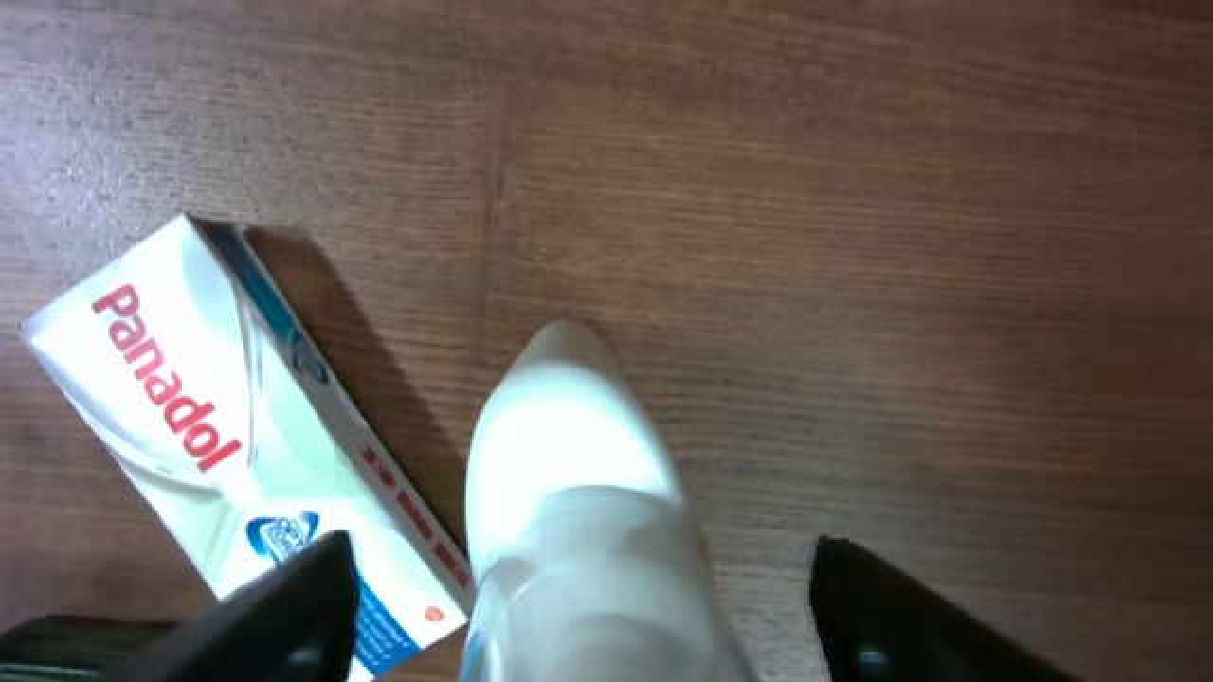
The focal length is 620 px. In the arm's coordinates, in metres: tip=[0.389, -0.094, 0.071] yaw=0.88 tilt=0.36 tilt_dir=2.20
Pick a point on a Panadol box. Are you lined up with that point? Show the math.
Panadol box: pixel (190, 427)
Going straight down, the gripper lands at: (575, 436)
Offset right in the image: about -0.091 m
Offset up in the image: about 0.011 m
Image right, in the arm's axes = (cos(yaw), sin(yaw)) = (cos(0.88), sin(0.88)) = (0.637, 0.771)
Image up, in the arm's axes = (-sin(yaw), cos(yaw)) = (-0.771, 0.637)
Move = offset right * image right + offset up * image up = -0.091 * (0.637, 0.771) + 0.011 * (-0.771, 0.637) = (-0.066, -0.063) m
Goal = tip + move = (0.389, -0.094) + (-0.066, -0.063) = (0.323, -0.157) m
Length of the move = sqrt((-0.066)^2 + (-0.063)^2) = 0.091 m
Lined up (within 0.02 m)? 0.091 >= 0.02, so no
